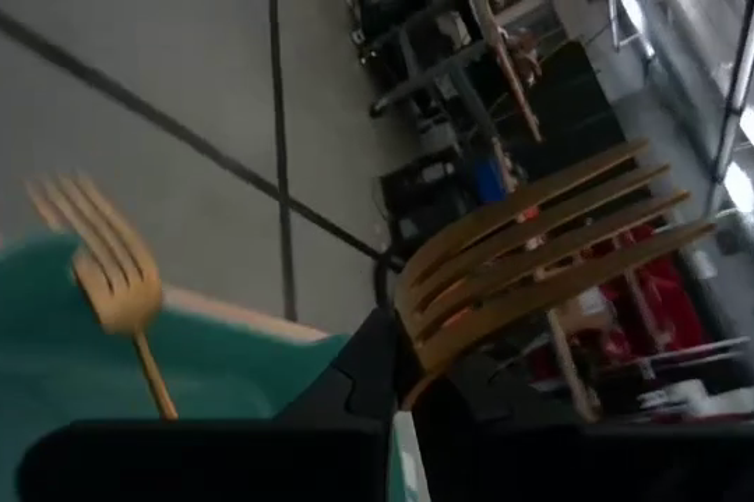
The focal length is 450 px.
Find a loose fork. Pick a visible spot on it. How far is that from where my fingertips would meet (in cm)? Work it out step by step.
Where the fingertips would meet: pixel (405, 333), depth: about 11.0 cm
Loose fork: pixel (109, 272), depth: about 15.7 cm
Forward = object depth - fingertip depth = 15.7 - 11.0 = 4.7 cm
Right of the fingertips: about -9.9 cm
Down from the fingertips: about -1.3 cm
Total distance = sqrt(forward^2 + right^2 + down^2) = sqrt(4.7^2 + (-9.9)^2 + (-1.3)^2) = 11.0 cm
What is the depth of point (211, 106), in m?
1.756
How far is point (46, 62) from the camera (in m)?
1.195
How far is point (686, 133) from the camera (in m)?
3.851
